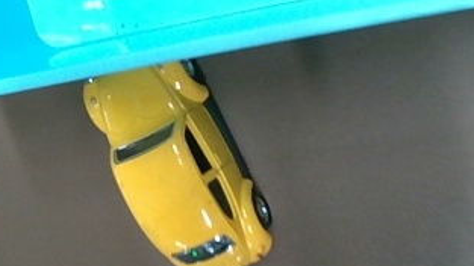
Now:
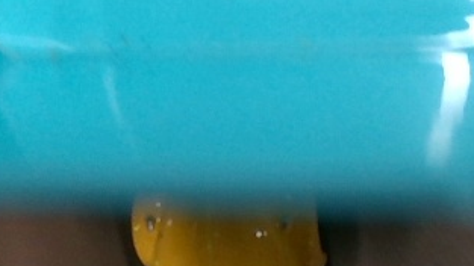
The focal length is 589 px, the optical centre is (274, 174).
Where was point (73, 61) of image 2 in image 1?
[95, 43]
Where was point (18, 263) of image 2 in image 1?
[79, 185]
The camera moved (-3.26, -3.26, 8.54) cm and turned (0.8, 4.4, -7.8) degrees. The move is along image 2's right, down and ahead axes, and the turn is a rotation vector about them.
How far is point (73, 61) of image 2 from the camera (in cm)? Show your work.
Match in image 1: (95, 43)
Lens distortion: small
With the camera's turn undone = (95, 43) rotated by (-0.8, -4.4, 7.8) degrees = (65, 22)
Shift in y = 22 - 61 = -39 px
Pixels from centre = 22 - 174 = -152 px
Depth = (focal length · move down - pixels from centre · move ahead) / shift = (589 · (-3.26) - (-152) · 8.54) / (-39) = (-1920.14 - (-1298.08)) / (-39) = -622.06 / (-39) = 16.0 cm
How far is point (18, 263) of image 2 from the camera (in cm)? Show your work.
Match in image 1: (79, 185)
Lens distortion: small
With the camera's turn undone = (79, 185) rotated by (-0.8, -4.4, 7.8) degrees = (27, 163)
Shift in y = 163 - 263 = -100 px
Pixels from centre = 163 - 174 = -11 px
Depth = (focal length · move down - pixels from centre · move ahead) / shift = (589 · (-3.26) - (-11) · 8.54) / (-100) = (-1920.14 - (-93.94)) / (-100) = -1826.2 / (-100) = 18.3 cm
